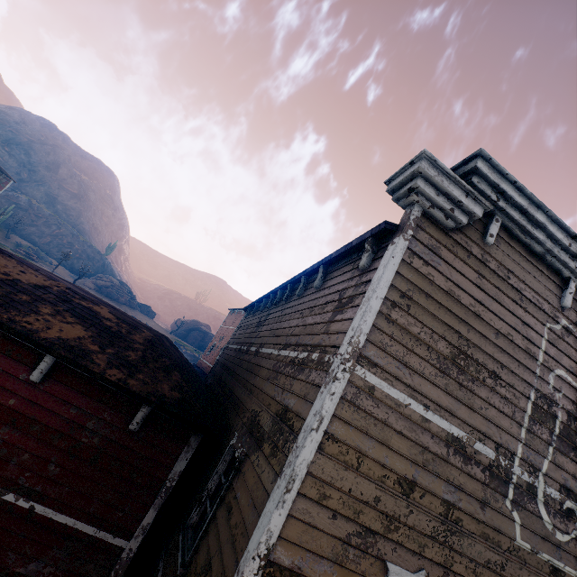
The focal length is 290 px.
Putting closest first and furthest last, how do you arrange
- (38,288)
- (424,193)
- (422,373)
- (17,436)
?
(422,373), (424,193), (17,436), (38,288)

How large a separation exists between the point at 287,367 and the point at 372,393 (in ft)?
6.08

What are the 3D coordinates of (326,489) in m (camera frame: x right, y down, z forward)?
(0.42, 2.22, 3.18)

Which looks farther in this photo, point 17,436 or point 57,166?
point 57,166

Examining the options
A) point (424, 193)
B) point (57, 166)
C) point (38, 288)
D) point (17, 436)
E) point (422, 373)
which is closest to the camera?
point (422, 373)

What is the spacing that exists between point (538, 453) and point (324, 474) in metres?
3.49

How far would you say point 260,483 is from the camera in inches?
139

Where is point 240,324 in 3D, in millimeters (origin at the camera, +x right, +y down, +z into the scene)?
(-2465, 1820, 14742)

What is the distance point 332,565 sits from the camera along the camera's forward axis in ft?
10.1

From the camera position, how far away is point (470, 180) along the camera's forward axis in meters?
4.54

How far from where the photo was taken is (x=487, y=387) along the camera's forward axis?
164 inches

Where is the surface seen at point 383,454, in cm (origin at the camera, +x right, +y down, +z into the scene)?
(114, 200, 346)

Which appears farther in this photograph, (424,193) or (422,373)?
(424,193)

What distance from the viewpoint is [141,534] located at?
4.91 metres

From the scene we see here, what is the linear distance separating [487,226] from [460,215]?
0.83 m

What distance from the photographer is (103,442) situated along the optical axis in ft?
16.3

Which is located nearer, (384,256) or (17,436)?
(384,256)

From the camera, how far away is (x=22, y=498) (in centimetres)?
452

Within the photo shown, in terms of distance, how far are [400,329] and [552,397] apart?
2.97m

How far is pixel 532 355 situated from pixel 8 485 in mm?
8464

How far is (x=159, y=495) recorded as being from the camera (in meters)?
5.09

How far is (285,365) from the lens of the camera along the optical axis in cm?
521

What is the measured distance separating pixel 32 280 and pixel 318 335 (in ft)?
20.6
